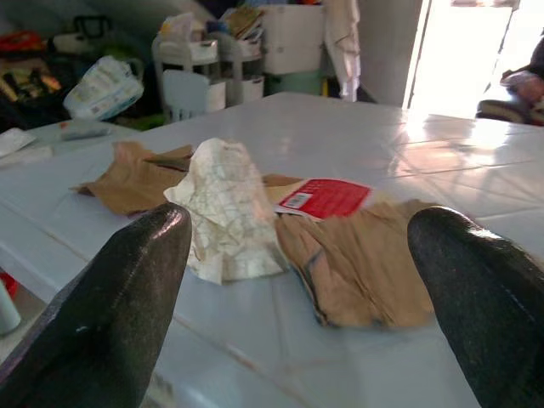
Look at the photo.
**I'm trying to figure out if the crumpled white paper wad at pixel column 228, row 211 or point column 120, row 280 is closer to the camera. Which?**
Point column 120, row 280

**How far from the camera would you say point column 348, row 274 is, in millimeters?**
244 millimeters

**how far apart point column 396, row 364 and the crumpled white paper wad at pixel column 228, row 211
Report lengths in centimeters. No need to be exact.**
18 centimeters

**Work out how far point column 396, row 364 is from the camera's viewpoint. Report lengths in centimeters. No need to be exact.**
20 centimeters

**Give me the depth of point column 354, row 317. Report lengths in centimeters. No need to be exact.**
22 centimeters

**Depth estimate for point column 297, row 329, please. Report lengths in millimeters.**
226 millimeters

